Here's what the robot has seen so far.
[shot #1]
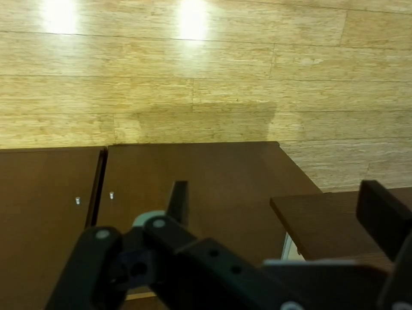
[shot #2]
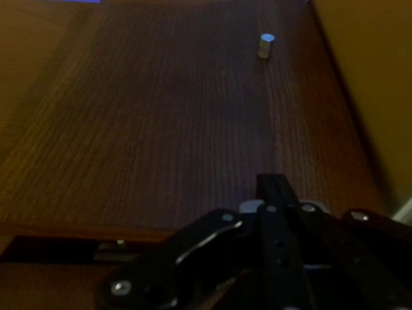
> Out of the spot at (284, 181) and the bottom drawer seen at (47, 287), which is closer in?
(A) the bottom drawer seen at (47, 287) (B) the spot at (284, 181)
B
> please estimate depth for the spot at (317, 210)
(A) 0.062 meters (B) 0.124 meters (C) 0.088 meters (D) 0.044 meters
B
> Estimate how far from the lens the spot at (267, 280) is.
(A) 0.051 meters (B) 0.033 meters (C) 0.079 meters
C
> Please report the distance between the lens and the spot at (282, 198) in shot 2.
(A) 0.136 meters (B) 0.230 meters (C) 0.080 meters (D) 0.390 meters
A
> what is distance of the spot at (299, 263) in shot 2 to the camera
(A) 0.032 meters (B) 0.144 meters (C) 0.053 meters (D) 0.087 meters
D
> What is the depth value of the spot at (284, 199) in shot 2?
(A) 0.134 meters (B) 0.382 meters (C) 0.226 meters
A
